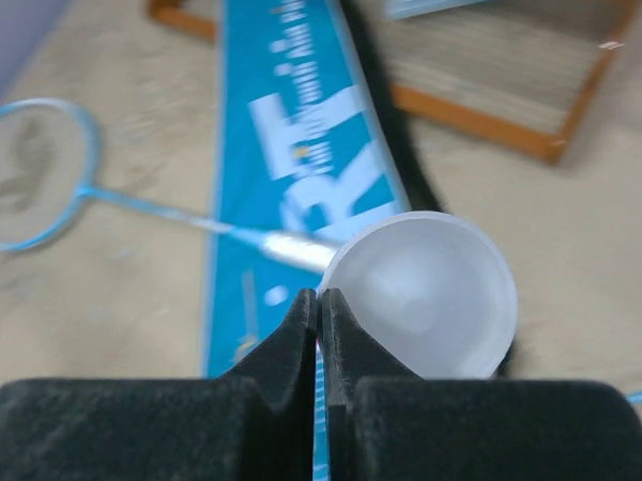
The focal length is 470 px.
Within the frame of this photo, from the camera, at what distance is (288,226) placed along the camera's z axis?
435 millimetres

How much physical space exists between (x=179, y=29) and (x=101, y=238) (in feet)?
0.889

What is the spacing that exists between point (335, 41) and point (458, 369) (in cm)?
37.2

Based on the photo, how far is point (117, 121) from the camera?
560 mm

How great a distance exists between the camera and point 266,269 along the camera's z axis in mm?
431

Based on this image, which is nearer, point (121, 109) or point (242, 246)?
point (242, 246)

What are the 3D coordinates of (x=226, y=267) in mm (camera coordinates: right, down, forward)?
(-90, 26, 444)

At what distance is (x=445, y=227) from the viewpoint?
15.2 cm

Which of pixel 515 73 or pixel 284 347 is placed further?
pixel 515 73

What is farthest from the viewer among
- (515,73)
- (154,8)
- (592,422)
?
(154,8)

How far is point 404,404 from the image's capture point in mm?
33

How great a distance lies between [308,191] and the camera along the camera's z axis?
436 millimetres

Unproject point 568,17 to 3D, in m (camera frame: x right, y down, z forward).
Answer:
(0.225, -0.202, 0.419)

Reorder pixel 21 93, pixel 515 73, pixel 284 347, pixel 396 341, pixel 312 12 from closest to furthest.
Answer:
pixel 284 347 < pixel 396 341 < pixel 515 73 < pixel 312 12 < pixel 21 93

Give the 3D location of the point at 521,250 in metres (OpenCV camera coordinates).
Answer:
(0.165, 0.008, 0.380)

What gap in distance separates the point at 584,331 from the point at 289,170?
28.5 cm

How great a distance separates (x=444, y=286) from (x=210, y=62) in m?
0.474

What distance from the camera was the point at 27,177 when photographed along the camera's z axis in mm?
571

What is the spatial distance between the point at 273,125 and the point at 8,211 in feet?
1.184

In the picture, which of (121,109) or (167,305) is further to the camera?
(121,109)

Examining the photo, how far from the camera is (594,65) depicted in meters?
0.401

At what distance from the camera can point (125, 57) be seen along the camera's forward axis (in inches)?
23.12

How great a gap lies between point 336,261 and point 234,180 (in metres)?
0.330
